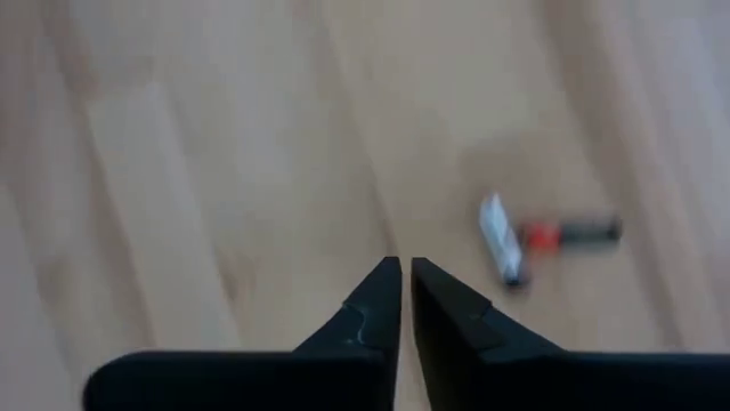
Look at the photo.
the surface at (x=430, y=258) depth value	19.5 centimetres
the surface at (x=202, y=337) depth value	19.4 centimetres
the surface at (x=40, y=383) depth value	19.3 centimetres
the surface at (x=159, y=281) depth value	19.3 centimetres
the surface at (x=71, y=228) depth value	19.1 centimetres
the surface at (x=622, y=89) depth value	19.5 centimetres
